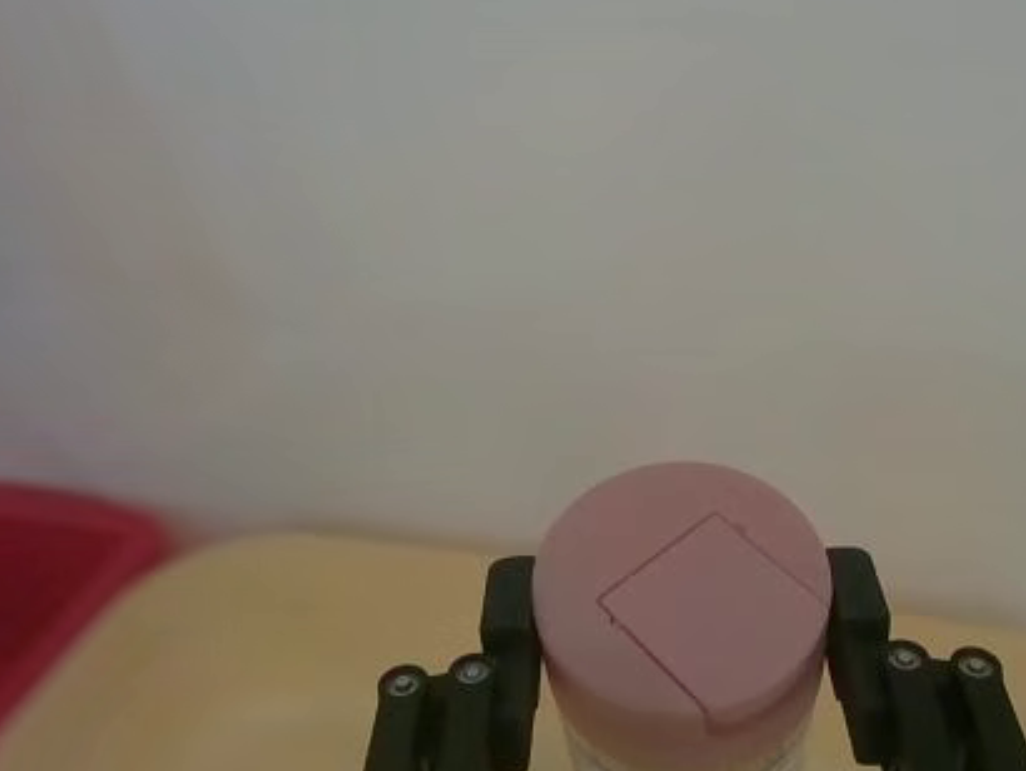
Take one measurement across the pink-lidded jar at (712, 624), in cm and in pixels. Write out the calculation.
Real size ≈ 4.6 cm
Edge pixels: (541, 636), (825, 617)
Size in the image = √((825 − 541)² + (636 − 617)²) = 285 px
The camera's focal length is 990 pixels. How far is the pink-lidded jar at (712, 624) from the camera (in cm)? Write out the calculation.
Depth = focal length × real size ÷ size in the image = 990 × 4.6 ÷ 285 = 16.0 cm
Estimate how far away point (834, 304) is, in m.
0.277
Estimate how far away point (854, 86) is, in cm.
24.5
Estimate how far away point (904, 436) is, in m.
0.292
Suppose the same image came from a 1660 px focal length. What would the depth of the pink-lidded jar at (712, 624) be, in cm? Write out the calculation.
Depth = focal length × real size ÷ size in the image = 1660 × 4.6 ÷ 285 = 26.8 cm
